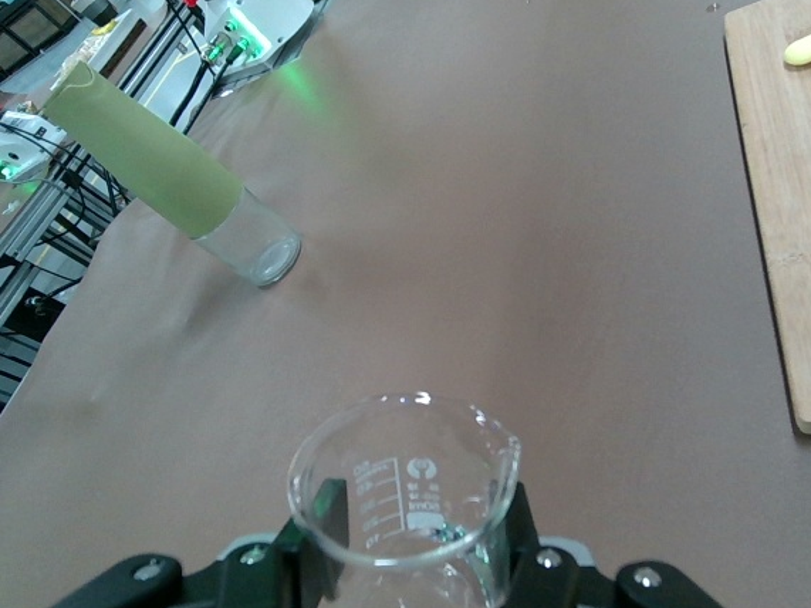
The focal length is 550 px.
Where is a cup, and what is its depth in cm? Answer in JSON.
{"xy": [423, 465], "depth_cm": 19.5}
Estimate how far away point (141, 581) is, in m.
0.102
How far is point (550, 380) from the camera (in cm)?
34.3
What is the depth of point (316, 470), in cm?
16.3
